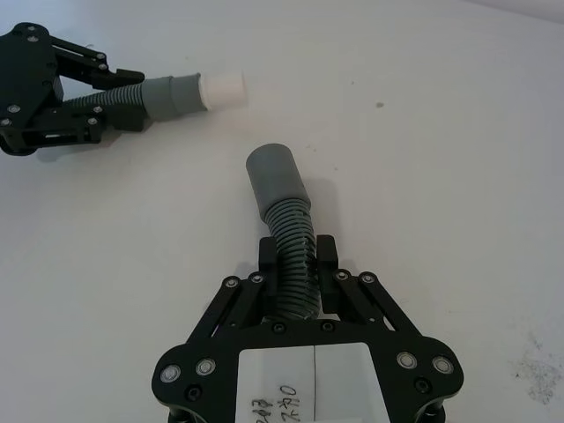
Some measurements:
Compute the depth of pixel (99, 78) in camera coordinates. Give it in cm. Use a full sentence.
The distance from the camera to pixel (99, 78) is 21.7 centimeters.

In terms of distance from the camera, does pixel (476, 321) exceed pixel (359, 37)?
No

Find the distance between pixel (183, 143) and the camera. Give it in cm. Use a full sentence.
Along the camera's viewing axis, pixel (183, 143) is 21.7 centimeters out.

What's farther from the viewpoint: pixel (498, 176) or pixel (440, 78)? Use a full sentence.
Depth comparison of pixel (498, 176) and pixel (440, 78): the farther is pixel (440, 78).

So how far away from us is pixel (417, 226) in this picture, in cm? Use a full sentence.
Pixel (417, 226) lies at roughly 17.9 centimeters from the camera.

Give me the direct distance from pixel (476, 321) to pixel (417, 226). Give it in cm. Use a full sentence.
The distance separating pixel (476, 321) and pixel (417, 226) is roughly 5.1 centimeters.

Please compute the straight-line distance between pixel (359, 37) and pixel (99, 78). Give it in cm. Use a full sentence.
The distance separating pixel (359, 37) and pixel (99, 78) is roughly 18.0 centimeters.

